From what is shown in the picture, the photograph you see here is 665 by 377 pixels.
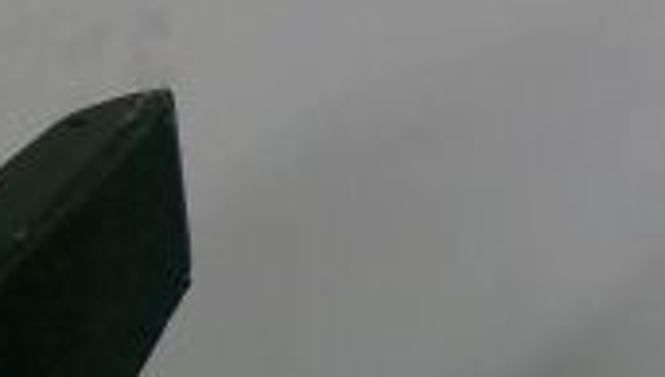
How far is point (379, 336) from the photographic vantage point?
167mm

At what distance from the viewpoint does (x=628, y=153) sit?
16.9 cm

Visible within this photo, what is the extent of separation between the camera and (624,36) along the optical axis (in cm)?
18.5

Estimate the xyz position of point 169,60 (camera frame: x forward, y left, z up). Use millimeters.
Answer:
(227, 42, 34)

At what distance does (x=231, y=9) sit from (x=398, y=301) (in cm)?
10.2

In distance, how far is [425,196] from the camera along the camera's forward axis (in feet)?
0.591

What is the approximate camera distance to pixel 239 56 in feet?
0.724

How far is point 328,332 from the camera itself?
17.1 cm

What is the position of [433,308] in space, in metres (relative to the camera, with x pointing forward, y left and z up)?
(0.166, -0.020, -0.023)

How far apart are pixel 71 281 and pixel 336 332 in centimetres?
9.8

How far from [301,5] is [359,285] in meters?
0.085

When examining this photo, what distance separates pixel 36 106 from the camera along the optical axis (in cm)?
23.4

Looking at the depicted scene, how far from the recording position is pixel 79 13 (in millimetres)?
249

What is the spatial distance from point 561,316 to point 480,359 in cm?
1.7

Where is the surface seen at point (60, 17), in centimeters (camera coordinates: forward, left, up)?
(25.1, 7.7, 5.0)

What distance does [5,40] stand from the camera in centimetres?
25.3

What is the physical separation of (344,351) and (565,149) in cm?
6.1
